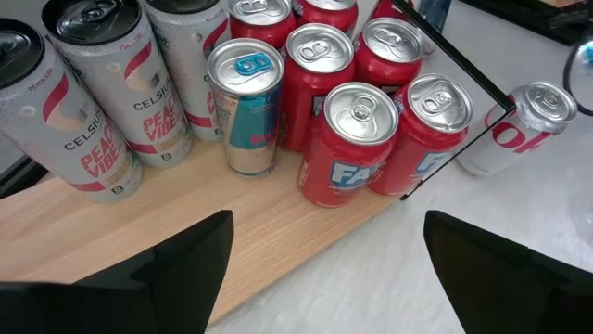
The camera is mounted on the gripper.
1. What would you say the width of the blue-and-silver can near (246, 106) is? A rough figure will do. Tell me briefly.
The physical width of the blue-and-silver can near (246, 106) comes out to 5 cm.
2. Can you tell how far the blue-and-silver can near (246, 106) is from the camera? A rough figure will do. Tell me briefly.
The depth of the blue-and-silver can near (246, 106) is 20 cm.
